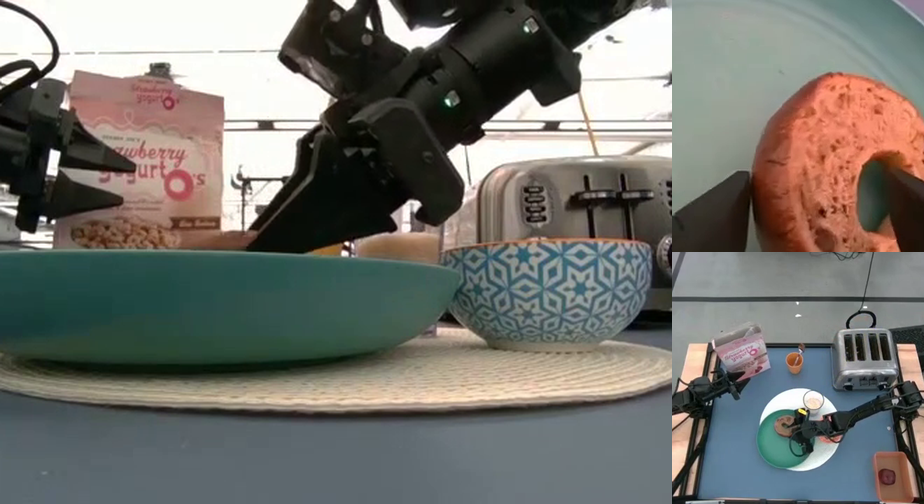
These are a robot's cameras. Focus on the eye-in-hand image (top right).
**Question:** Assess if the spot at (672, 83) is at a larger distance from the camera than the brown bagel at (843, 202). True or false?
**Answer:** True.

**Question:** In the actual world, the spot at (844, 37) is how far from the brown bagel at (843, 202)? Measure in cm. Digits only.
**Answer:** 11.7

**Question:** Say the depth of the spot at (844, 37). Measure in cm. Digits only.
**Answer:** 19.5

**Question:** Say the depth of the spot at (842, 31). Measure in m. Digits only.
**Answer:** 0.195

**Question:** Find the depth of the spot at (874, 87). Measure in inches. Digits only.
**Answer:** 5.0

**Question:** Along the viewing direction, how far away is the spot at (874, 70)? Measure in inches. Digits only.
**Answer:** 7.6

